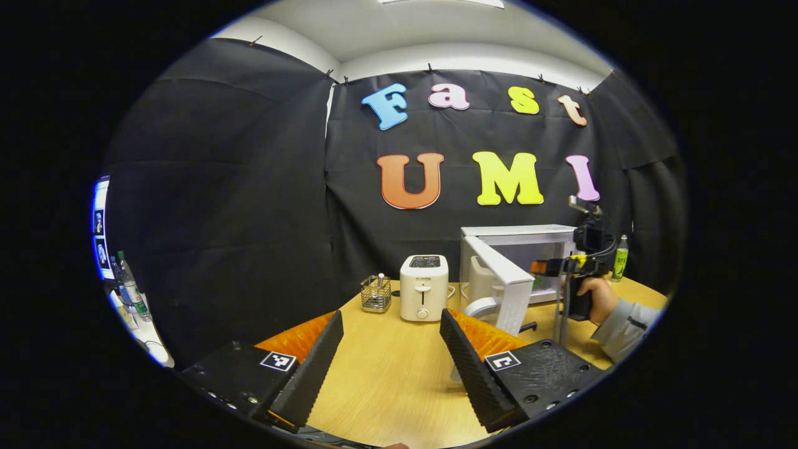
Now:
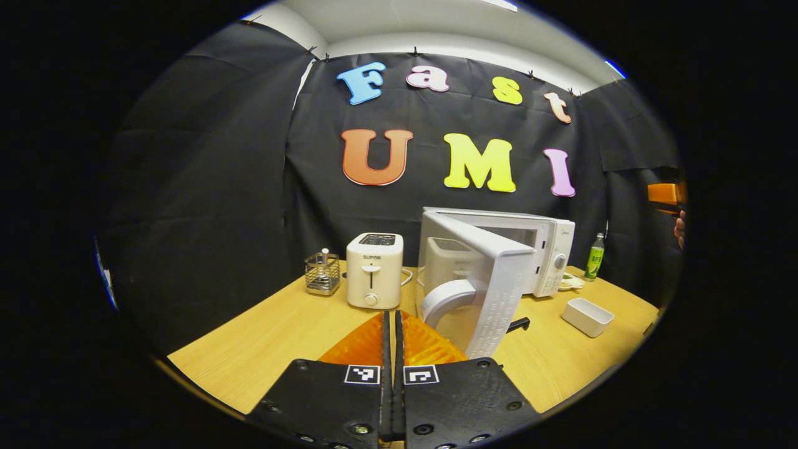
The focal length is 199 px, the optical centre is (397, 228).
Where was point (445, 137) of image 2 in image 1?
[473, 156]
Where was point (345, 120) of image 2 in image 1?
[378, 146]
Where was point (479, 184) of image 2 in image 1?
[509, 200]
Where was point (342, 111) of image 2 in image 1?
[373, 137]
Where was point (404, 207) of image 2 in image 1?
[442, 228]
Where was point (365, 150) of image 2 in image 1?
[401, 175]
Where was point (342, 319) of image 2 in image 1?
[398, 332]
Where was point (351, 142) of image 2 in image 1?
[387, 168]
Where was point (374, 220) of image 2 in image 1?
[416, 241]
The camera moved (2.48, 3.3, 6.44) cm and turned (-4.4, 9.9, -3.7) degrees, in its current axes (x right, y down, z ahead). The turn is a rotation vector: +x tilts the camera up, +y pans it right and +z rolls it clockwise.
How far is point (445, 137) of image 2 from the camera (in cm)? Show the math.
In image 1: (473, 156)
Lens distortion: too large to triangulate
Depth by eye ~ 78.2 cm
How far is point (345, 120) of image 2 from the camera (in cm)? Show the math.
In image 1: (378, 146)
Lens distortion: too large to triangulate
Depth by eye ~ 76.9 cm
